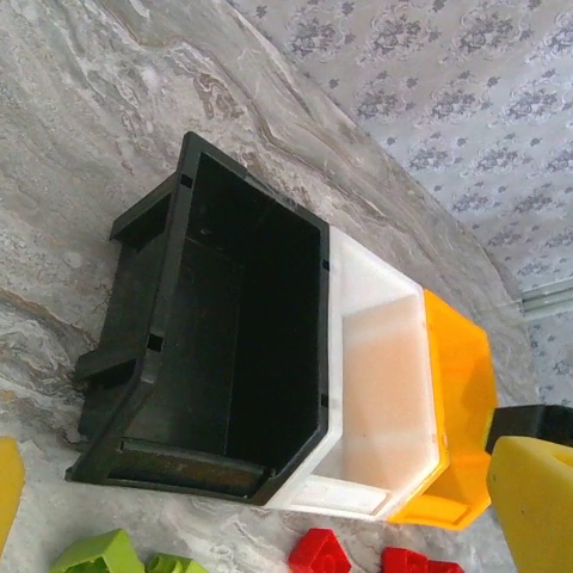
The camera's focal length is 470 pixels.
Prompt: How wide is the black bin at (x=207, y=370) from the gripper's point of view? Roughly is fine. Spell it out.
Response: five inches

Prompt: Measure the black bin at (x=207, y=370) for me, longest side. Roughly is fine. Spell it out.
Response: seven inches

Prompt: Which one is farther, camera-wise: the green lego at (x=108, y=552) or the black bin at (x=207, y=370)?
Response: the black bin

